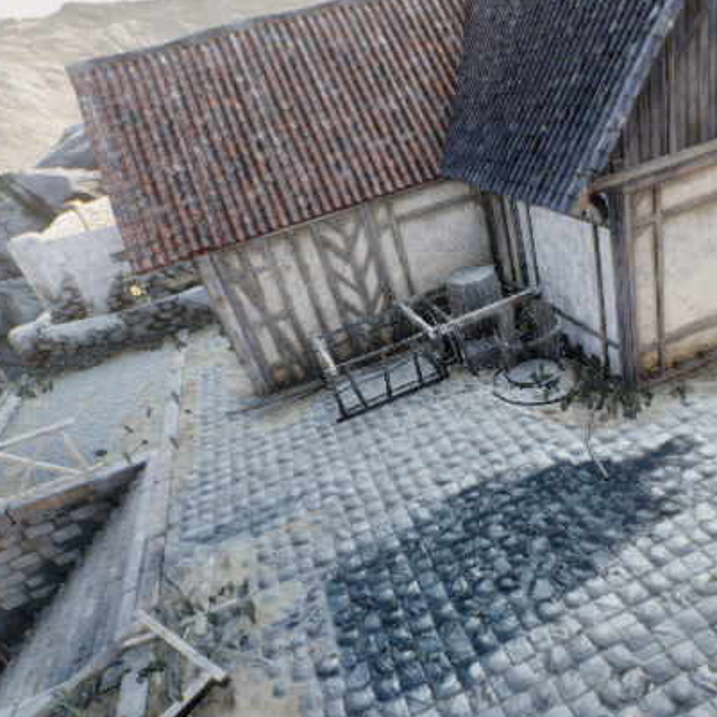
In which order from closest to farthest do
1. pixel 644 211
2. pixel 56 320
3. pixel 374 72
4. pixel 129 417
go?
pixel 644 211 < pixel 374 72 < pixel 129 417 < pixel 56 320

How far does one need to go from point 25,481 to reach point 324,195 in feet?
22.7

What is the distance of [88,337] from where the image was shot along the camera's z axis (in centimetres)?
1646

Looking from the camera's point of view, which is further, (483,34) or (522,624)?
(483,34)

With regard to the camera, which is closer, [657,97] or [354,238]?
[657,97]

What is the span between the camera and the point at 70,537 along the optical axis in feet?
35.9

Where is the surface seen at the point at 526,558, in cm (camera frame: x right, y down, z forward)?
(185, 219, 593)

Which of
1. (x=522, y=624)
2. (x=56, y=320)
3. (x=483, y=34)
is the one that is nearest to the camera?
(x=522, y=624)

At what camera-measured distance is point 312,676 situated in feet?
18.2

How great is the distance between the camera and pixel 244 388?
1200cm

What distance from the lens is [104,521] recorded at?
1095 cm

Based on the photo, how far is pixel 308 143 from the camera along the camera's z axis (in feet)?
34.4

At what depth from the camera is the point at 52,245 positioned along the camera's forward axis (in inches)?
627

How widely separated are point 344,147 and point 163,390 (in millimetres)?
6528

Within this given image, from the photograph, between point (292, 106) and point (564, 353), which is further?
point (292, 106)

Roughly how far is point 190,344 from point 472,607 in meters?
11.5

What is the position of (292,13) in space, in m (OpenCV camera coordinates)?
(-1.14, -6.47, 11.53)

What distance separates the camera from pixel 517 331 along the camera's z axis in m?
10.4

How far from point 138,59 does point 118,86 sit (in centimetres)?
64

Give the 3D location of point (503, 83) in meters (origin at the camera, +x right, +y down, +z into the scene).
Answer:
(2.30, -4.25, 8.95)

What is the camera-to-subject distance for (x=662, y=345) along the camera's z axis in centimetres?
761

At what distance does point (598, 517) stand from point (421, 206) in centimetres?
648

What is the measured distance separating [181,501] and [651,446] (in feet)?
22.5
